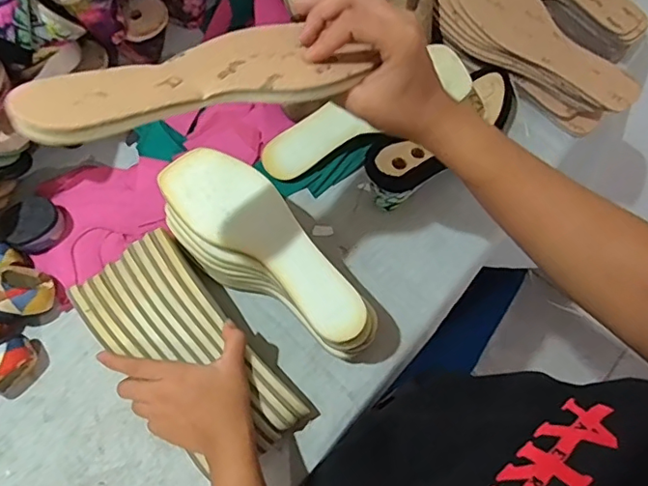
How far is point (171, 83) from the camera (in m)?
0.335
